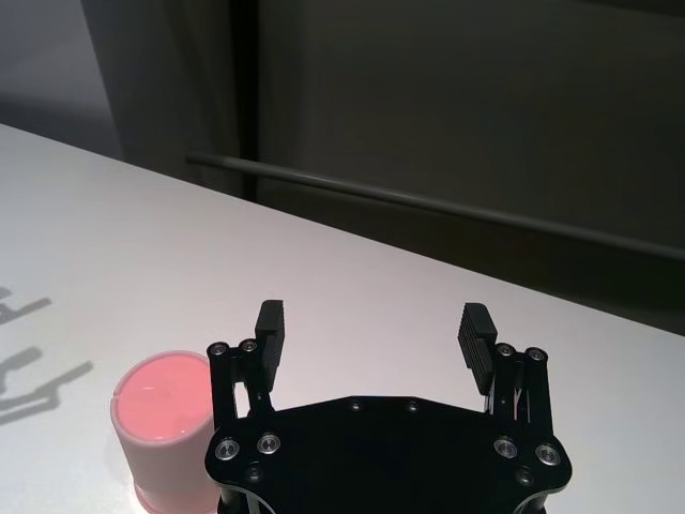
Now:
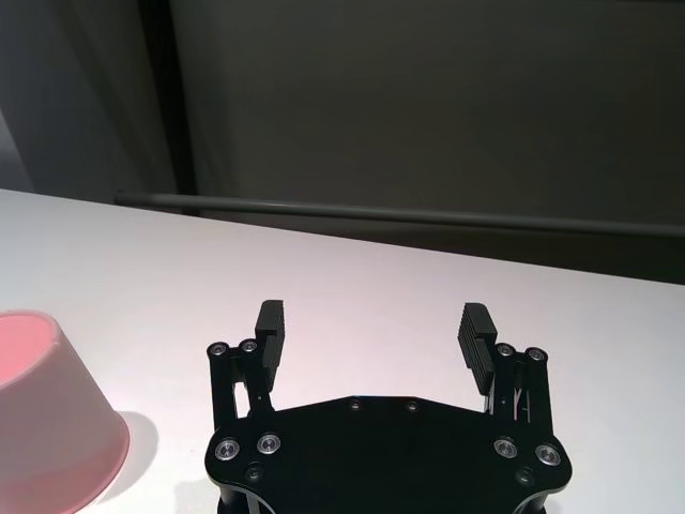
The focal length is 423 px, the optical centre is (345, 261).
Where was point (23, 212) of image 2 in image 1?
[122, 187]
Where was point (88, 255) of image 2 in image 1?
[187, 246]
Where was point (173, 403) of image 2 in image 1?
hidden
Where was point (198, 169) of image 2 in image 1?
[263, 133]
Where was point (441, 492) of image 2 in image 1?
on the gripper
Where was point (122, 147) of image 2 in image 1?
[197, 107]
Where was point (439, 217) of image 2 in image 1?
[500, 226]
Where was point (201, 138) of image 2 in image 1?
[271, 103]
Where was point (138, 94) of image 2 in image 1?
[217, 53]
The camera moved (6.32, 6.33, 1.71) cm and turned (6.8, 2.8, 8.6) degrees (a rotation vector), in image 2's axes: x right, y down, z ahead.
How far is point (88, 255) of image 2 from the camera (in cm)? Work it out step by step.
In image 1: (187, 246)
Lens distortion: small
Without the rotation = (187, 246) rotated by (-6.8, -2.8, -8.6) degrees = (165, 322)
Shift in x = 165 − 88 = 77 px
Pixels from centre = 165 − 345 = -180 px
Depth = (focal length × move right − pixels from centre × move ahead) ÷ shift = (423 × 6.32 − (-180) × 1.71) ÷ 77 = (2673.36 − (-307.8)) ÷ 77 = 2981.16 ÷ 77 = 38.7 cm
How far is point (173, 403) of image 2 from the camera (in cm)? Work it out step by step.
In image 1: hidden, so can't triangulate
Estimated depth ≈ 25.1 cm
